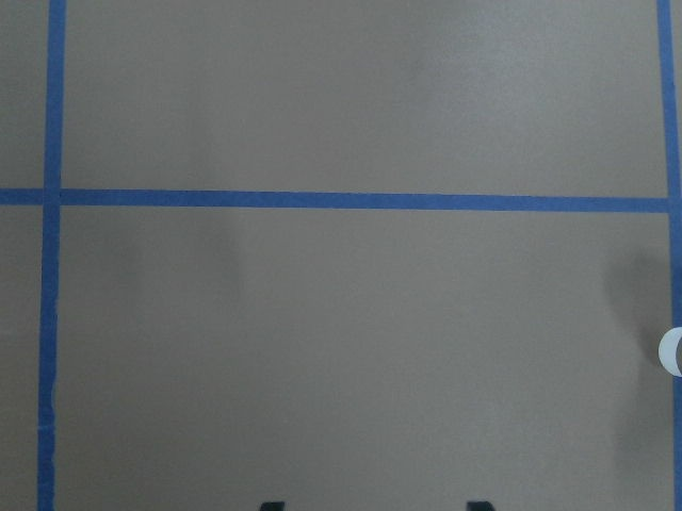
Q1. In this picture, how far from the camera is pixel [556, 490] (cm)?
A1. Approximately 31.8 cm.

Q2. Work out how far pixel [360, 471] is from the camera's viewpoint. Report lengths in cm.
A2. Approximately 30.8 cm.

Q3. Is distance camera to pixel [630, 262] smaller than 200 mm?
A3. No.

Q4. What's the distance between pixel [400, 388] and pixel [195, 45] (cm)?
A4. Approximately 25.0 cm.

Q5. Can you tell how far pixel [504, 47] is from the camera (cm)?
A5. Approximately 32.5 cm.

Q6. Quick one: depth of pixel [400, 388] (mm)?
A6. Approximately 312 mm.

